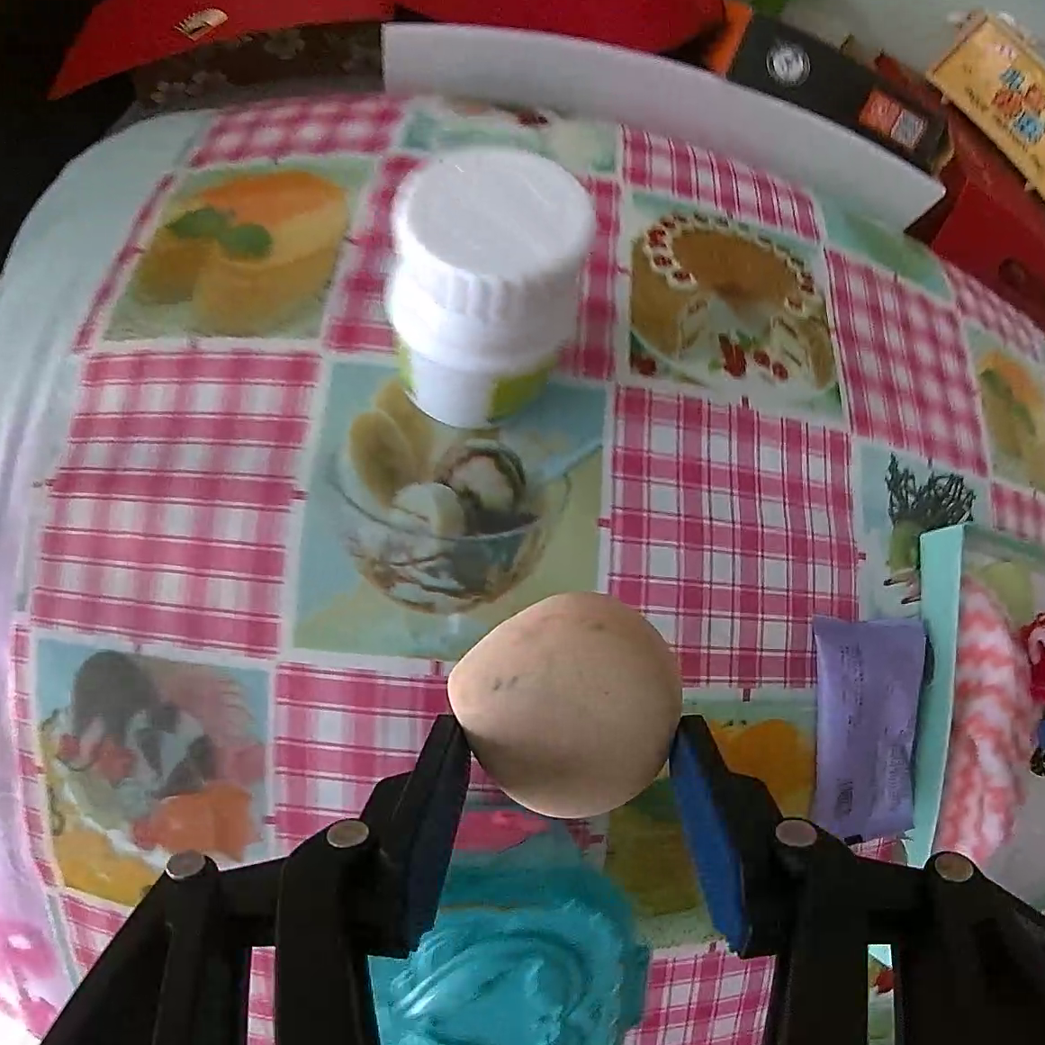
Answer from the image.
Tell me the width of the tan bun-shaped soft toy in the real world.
Around 4.5 centimetres across.
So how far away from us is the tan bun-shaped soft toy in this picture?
10.2 centimetres or so.
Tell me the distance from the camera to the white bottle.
Close to 11.0 centimetres.
